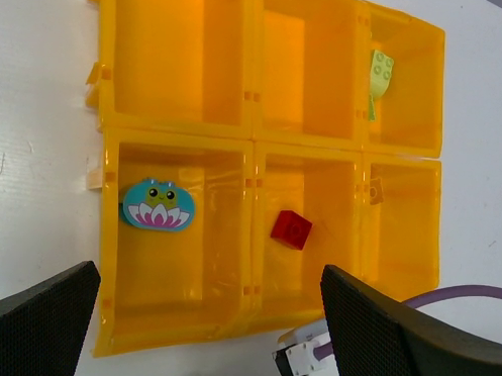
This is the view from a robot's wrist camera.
Moving leftward in the image from the red lego at (291, 229), is the gripper heading toward or away from the lime green lego at (380, 75)?

Away from.

Calling sorted(objects, key=lambda o: o.y) on pixel coordinates with y pointing down, which is last, the lime green lego at (380, 75) or the red lego at (291, 229)?

The red lego.

If a horizontal line sweeps up the photo from its bottom edge, which would it touch first, the lime green lego at (380, 75) or the teal-blue lego at (158, 204)?

The teal-blue lego.

If this shot were displayed unmirrored, unlike a selfie preview, is the teal-blue lego at (158, 204) on the right or left of the red lego at (291, 229)?

Left.

Is the teal-blue lego at (158, 204) closer to the image's right edge than to its left edge?

No.

Which side of the frame, left or right, holds the lime green lego at (380, 75)?

Right.

